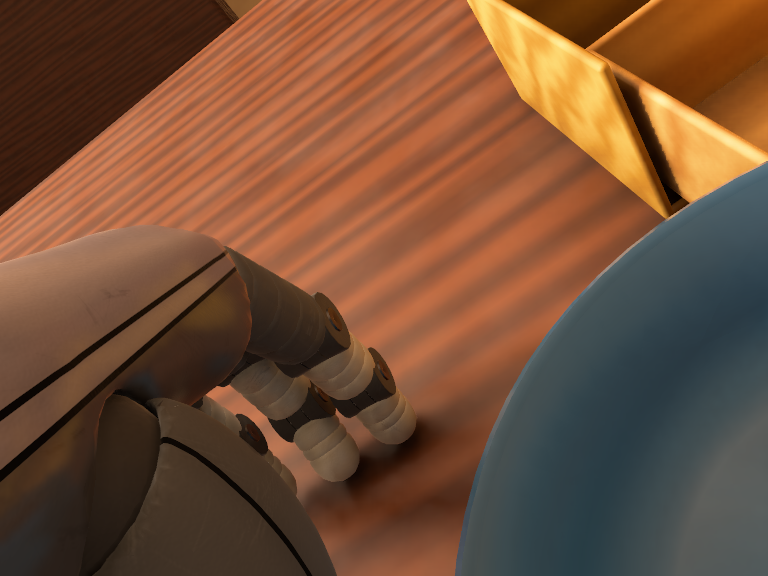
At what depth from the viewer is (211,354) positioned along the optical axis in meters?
0.10

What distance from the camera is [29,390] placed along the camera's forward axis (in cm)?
6.3

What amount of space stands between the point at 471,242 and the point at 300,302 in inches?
3.88

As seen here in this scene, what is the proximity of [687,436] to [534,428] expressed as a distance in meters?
0.03

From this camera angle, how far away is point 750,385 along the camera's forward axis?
5.30 inches

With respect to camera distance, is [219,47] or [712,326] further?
[219,47]

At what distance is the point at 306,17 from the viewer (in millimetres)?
486

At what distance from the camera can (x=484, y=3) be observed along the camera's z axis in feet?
0.73

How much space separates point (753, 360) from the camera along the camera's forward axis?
0.14m

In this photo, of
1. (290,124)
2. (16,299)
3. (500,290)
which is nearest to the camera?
(16,299)

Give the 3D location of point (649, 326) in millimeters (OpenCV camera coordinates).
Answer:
(50, 7, 131)

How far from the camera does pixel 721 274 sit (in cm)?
13.0

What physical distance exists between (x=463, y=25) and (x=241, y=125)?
0.15 m

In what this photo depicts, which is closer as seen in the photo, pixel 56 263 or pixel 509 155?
pixel 56 263

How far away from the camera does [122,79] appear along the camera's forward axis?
2692 mm

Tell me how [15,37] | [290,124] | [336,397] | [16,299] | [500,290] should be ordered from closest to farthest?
[16,299] → [336,397] → [500,290] → [290,124] → [15,37]

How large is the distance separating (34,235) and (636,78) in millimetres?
486

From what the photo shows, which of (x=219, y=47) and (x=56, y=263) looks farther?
(x=219, y=47)

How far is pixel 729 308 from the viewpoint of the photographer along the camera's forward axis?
5.23 inches

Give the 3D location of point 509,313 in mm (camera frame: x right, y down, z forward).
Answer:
(37, 8, 207)

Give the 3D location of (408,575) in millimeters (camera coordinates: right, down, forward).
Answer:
(6, 71, 172)

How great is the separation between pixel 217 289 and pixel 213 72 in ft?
1.51

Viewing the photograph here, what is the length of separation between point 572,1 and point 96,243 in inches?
8.34
